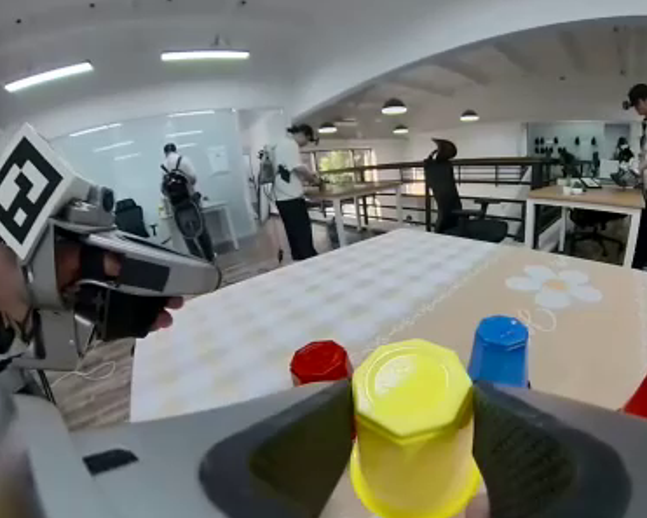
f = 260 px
Prompt: Of the point at (633, 215) and the point at (190, 115), which sits deeper in the scene?
Response: point at (190, 115)

Prompt: Which lies at a shorter distance from the camera: the point at (306, 65) or the point at (607, 166)?
Response: point at (607, 166)

Prompt: Report the point-to-point distance between the point at (381, 429) and the point at (306, 65). Report lengths in cm.
Response: 501

Prompt: How much further from the lens than the point at (381, 429) is the point at (269, 61)? Report lengths in cm.
Response: 400

Prompt: How far back from the lens is the point at (361, 131)? Report lengths in cm.
Response: 497

Prompt: I need the actual distance from the point at (269, 61) to the point at (633, 215), not the on-screen one. Report lengths in cm.
Response: 530

